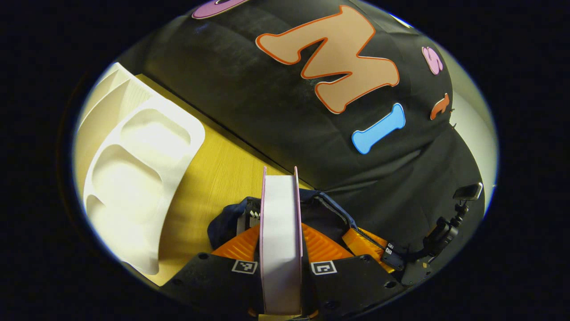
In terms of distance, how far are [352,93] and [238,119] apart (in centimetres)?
34.2

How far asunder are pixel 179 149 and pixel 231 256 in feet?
0.476

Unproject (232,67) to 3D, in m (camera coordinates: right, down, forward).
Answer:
(-0.123, -0.254, 0.245)

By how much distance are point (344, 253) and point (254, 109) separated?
0.393 metres

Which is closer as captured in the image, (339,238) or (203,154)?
(339,238)

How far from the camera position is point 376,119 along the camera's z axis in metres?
0.435

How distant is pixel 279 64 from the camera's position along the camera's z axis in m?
0.253

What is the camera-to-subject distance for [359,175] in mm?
687

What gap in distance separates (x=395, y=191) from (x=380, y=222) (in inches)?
8.41

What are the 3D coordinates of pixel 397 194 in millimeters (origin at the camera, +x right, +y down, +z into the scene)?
(628, 199, 597)

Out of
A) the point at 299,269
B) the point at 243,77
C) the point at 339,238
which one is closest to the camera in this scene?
the point at 299,269

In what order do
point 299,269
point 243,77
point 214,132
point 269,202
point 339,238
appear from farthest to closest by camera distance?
point 214,132, point 243,77, point 339,238, point 269,202, point 299,269

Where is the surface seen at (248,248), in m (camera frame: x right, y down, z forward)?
(-0.028, 0.074, 0.088)

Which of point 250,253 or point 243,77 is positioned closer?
point 250,253

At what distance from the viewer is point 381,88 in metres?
0.307

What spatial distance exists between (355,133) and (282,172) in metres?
0.363

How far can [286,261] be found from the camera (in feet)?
0.269

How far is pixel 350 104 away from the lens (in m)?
0.371

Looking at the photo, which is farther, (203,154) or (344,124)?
(344,124)

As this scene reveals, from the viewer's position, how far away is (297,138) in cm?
48.1

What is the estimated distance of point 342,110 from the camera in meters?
0.393

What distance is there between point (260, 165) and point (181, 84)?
0.431 metres

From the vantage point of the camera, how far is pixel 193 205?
26.1cm
